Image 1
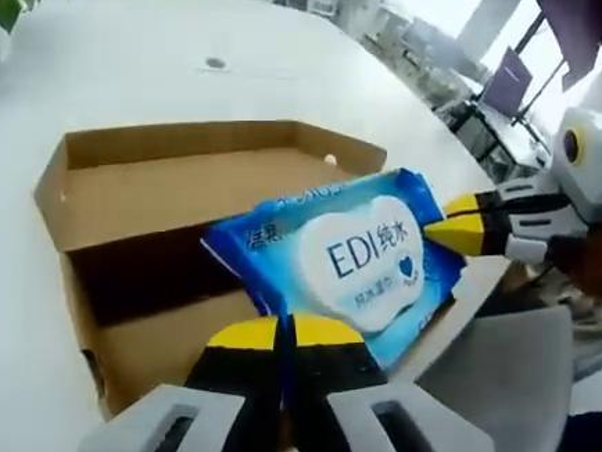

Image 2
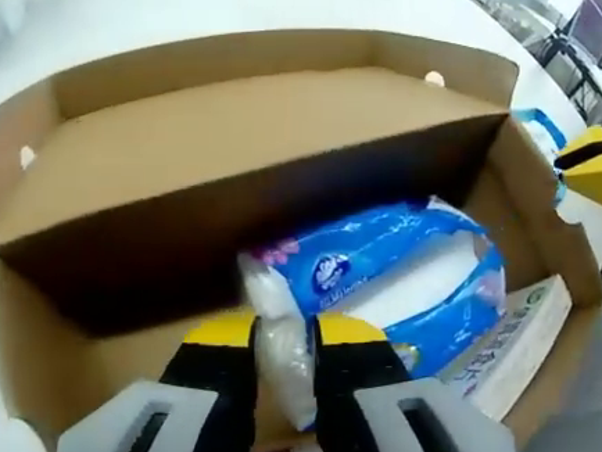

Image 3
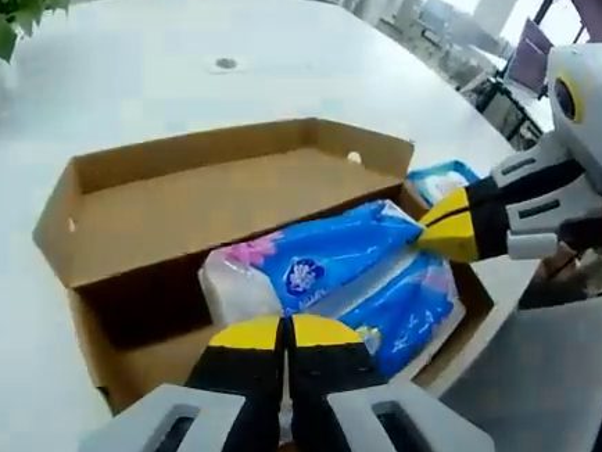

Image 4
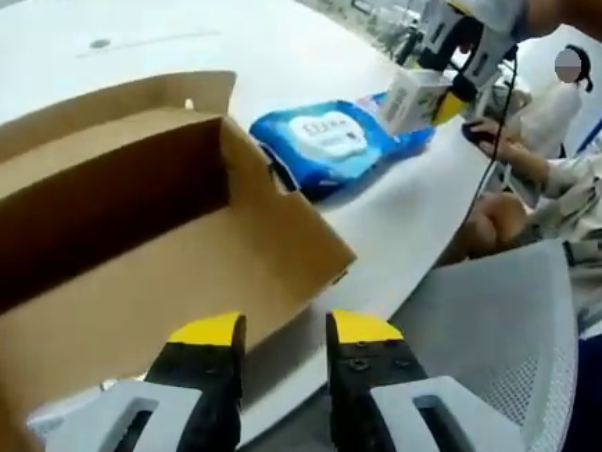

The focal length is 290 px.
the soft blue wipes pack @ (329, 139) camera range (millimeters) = 325
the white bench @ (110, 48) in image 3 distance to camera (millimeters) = 412
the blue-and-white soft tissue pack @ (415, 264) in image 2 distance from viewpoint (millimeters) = 141
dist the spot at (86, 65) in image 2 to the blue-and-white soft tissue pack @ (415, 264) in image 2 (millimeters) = 252
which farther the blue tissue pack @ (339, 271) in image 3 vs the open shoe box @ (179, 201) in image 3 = open shoe box
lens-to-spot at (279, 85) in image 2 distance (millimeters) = 187
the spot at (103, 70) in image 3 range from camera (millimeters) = 373
